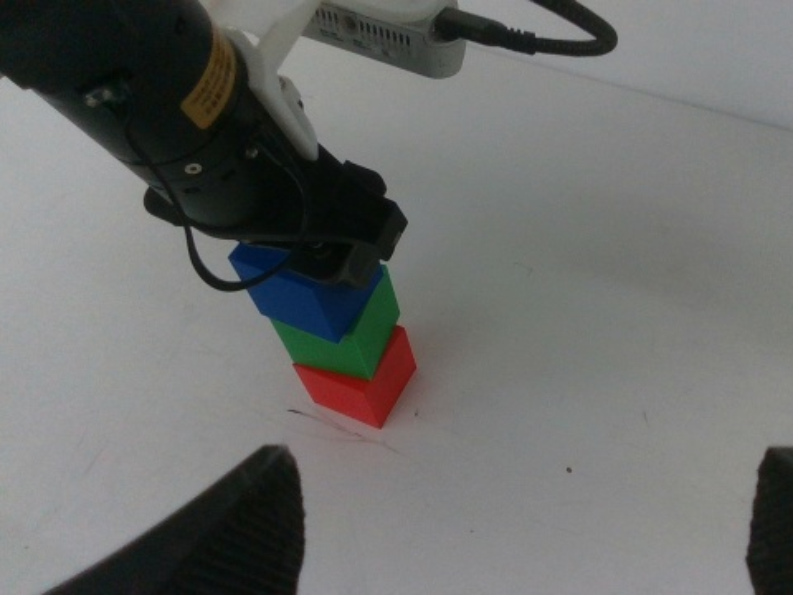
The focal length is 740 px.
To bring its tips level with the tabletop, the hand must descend 313 millimetres.
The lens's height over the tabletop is 428 millimetres.
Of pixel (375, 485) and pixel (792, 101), pixel (375, 485) is lower.
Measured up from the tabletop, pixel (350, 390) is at 45 millimetres.
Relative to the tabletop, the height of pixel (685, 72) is 36 millimetres.
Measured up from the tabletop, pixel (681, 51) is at 55 millimetres.
